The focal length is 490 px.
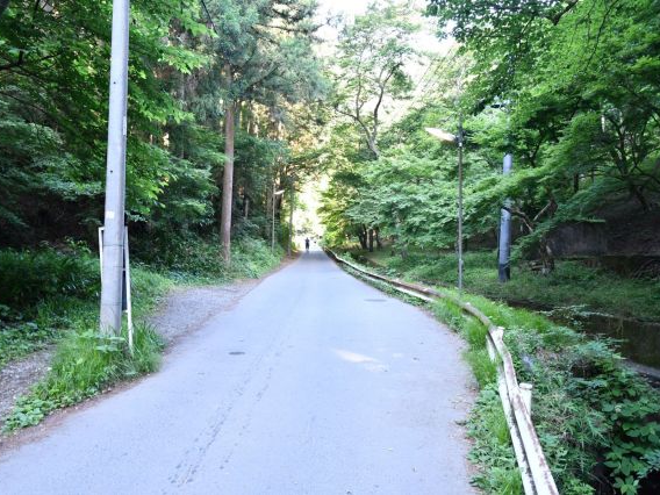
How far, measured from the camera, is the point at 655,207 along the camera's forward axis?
54.1 feet

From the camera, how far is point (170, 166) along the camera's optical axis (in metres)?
14.7

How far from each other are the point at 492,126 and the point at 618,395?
9913 mm

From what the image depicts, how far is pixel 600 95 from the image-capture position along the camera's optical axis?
9.72 metres

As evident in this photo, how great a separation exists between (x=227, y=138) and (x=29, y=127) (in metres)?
11.0

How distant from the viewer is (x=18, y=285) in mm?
9508

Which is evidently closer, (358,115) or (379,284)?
(379,284)

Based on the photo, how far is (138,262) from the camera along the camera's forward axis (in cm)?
1830

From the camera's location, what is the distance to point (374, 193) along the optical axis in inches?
1116

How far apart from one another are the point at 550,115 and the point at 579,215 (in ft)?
10.7

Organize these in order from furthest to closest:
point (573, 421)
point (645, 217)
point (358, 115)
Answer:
1. point (358, 115)
2. point (645, 217)
3. point (573, 421)

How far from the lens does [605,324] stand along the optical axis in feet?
35.1

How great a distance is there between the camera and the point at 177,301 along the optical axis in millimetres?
13393

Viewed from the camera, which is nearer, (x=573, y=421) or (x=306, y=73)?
(x=573, y=421)

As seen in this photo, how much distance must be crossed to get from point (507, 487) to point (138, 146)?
374 inches

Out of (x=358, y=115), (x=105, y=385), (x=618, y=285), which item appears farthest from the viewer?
(x=358, y=115)

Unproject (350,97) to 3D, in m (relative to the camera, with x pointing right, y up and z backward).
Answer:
(1.34, 9.93, -32.61)

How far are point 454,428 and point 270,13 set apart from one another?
19.6 meters

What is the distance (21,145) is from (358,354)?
32.2 feet

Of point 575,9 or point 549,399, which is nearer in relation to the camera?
point 549,399

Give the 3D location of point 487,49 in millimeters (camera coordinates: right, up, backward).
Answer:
(3140, 3952, -9830)

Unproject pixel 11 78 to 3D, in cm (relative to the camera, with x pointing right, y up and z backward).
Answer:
(-647, 343, -1011)

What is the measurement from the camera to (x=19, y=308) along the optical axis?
915 centimetres
